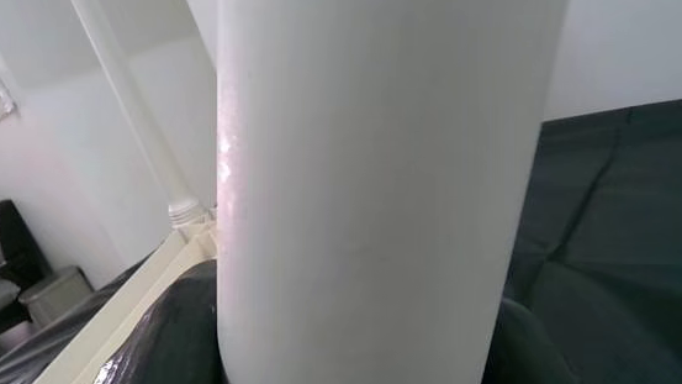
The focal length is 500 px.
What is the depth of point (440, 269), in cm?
5.4
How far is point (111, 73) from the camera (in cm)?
60.3
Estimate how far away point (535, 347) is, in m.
0.064
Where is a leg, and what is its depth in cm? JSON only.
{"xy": [374, 232], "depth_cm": 5.3}
